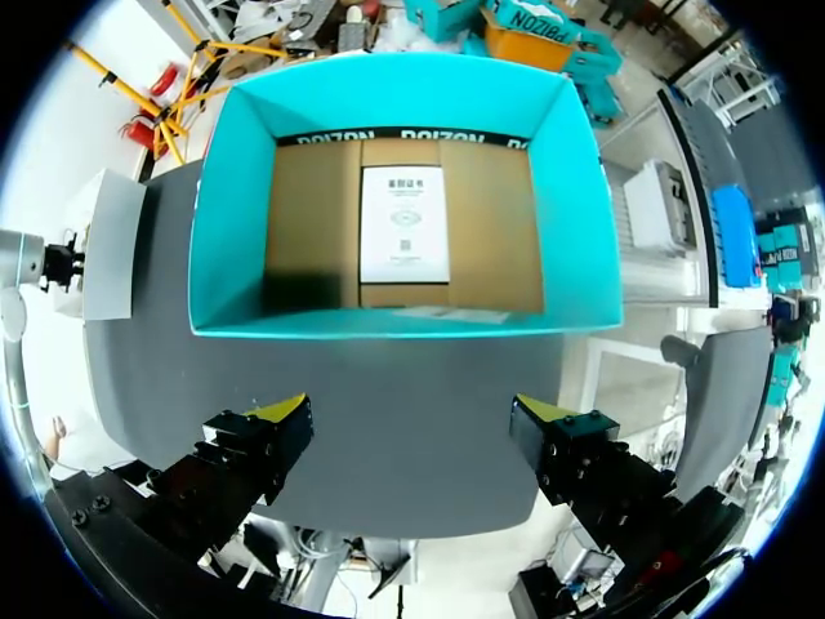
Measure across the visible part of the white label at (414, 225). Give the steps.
Physical size: about 11.2 cm
Endpoints: (361, 225), (446, 225)
Size in the image = 446 - 361 = 85 px
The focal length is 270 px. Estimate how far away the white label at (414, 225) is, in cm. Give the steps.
Distance = focal length * physical size / size in the image = 270 * 11.2 / 85 = 35.6 cm
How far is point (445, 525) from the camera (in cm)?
35.6
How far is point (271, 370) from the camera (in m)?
0.35
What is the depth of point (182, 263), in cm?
34.1
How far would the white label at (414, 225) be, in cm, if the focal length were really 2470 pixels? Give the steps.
Distance = focal length * physical size / size in the image = 2470 * 11.2 / 85 = 325.5 cm
